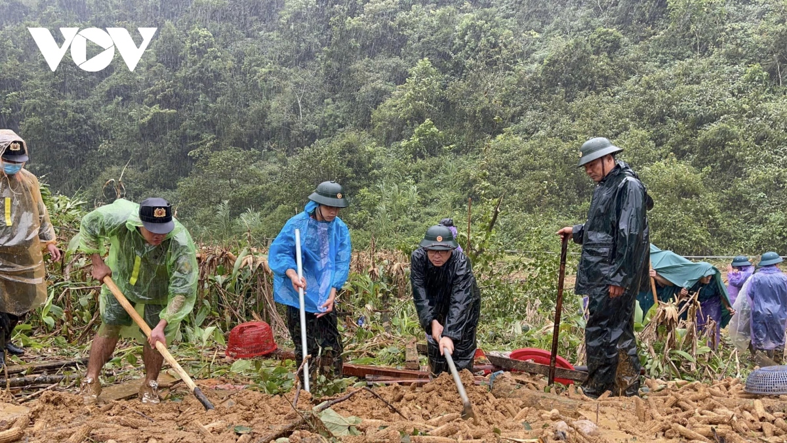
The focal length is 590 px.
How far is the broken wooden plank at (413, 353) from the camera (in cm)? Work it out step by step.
Opposite edges: (412, 337), (412, 369)
Physical size: about 24.9 cm
Apparent size = 369 - 337 = 32 px
Distance from the camera = focal length * physical size / apparent size = 590 * 24.9 / 32 = 459.1 cm
